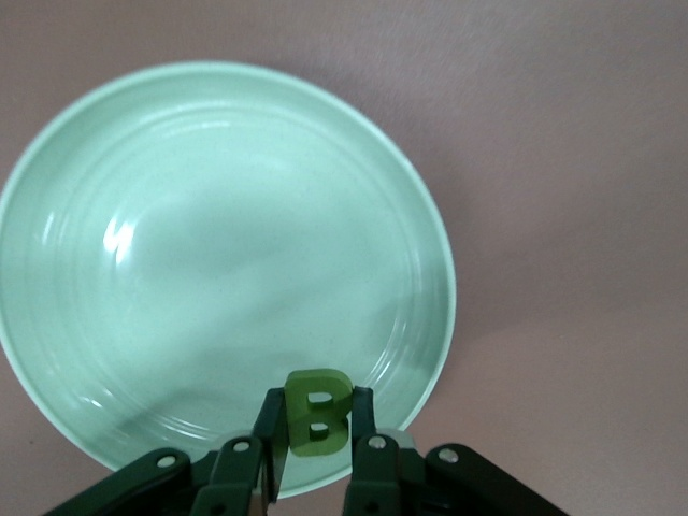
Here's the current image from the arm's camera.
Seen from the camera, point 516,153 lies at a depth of nineteen centimetres.
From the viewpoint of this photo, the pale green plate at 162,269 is nineteen centimetres away.
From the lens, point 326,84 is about eighteen centimetres away.
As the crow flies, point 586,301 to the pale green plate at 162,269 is twenty-one centimetres.
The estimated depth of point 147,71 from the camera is fifteen centimetres.
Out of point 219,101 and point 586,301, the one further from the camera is point 586,301.
